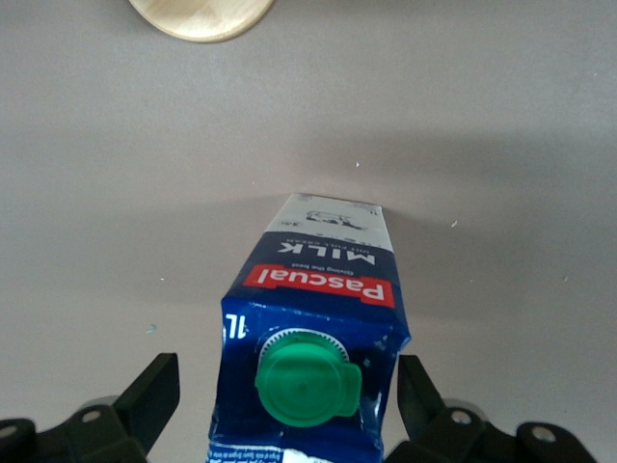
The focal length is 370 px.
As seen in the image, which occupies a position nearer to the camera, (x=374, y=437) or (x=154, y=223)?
(x=374, y=437)

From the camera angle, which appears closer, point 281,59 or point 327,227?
point 327,227

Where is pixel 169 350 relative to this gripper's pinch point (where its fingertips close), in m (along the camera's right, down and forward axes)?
(-0.132, 0.053, 0.208)

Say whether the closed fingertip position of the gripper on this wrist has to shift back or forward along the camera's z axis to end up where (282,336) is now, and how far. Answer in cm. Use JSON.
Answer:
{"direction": "back", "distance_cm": 3.8}

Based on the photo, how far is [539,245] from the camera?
305 millimetres

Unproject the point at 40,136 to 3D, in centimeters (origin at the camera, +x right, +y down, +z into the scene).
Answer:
(-23.1, -8.4, 31.5)

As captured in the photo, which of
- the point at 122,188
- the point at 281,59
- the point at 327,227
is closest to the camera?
the point at 327,227

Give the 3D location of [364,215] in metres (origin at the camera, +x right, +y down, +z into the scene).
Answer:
(0.038, -0.014, 0.265)

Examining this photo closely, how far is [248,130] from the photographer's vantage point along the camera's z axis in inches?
11.74

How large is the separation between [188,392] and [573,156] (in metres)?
0.409

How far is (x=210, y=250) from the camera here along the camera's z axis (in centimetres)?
33.4

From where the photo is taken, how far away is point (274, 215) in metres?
0.317

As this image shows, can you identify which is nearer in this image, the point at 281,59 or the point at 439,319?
the point at 281,59

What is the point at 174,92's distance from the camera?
0.294 metres

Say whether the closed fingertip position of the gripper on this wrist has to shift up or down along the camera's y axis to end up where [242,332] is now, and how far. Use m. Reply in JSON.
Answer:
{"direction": "up", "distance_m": 0.029}

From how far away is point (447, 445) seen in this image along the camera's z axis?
0.093m

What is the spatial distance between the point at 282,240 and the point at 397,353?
84 mm

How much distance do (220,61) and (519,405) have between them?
15.98 inches

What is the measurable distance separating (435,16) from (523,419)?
14.40 inches

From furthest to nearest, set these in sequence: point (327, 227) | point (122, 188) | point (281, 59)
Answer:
1. point (122, 188)
2. point (281, 59)
3. point (327, 227)

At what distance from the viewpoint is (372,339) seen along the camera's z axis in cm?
12.6

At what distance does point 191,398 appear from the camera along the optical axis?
1.275 feet

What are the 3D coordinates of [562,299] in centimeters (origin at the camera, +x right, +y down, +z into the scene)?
(21.5, 5.5, 31.7)

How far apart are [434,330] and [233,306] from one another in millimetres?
258

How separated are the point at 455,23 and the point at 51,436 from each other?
313mm

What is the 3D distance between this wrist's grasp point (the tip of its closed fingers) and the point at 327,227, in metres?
0.091

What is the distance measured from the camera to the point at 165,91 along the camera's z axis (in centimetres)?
29.5
